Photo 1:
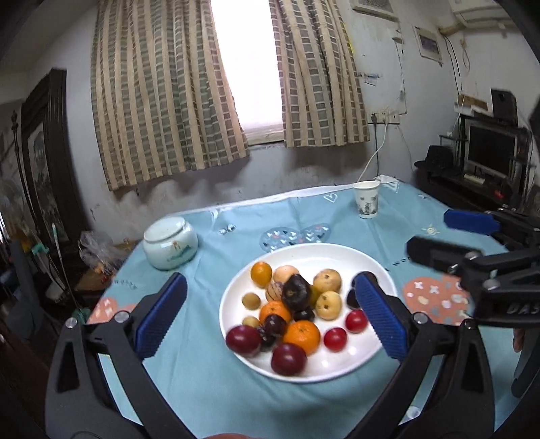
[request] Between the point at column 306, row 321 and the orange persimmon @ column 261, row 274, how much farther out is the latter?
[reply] About 101 mm
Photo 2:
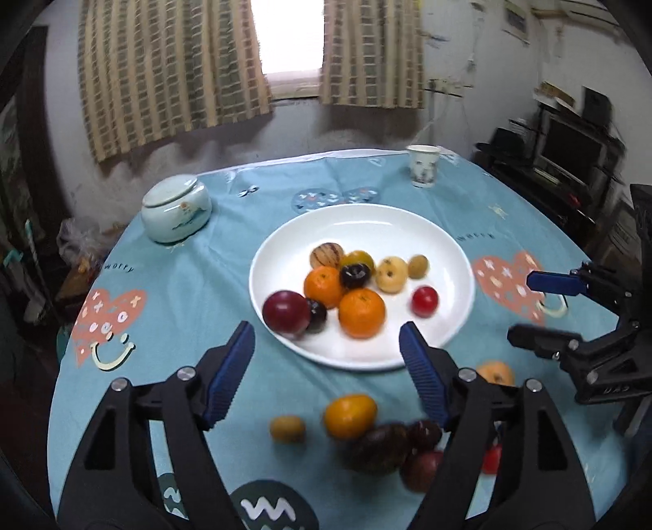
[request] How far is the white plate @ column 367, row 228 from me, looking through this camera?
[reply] About 359 mm
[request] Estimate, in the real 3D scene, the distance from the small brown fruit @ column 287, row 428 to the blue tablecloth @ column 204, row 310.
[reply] About 171 mm
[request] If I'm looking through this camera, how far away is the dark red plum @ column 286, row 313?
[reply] About 196 mm
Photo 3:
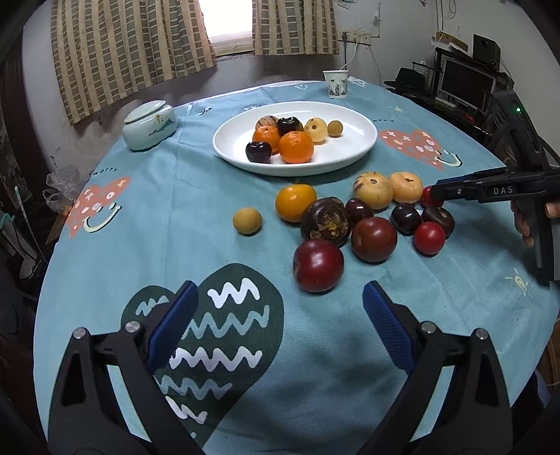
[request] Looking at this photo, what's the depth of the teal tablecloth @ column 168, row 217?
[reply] About 230 mm
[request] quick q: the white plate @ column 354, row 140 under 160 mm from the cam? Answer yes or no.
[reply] No
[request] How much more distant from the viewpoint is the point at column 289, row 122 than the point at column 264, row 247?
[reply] About 76 mm
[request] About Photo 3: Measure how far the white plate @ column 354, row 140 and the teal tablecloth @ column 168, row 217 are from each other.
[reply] About 291 mm
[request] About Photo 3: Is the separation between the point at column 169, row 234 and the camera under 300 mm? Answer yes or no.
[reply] Yes
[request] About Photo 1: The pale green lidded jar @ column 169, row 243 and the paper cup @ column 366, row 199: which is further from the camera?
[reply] The paper cup
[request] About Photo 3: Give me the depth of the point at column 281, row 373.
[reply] About 117 mm
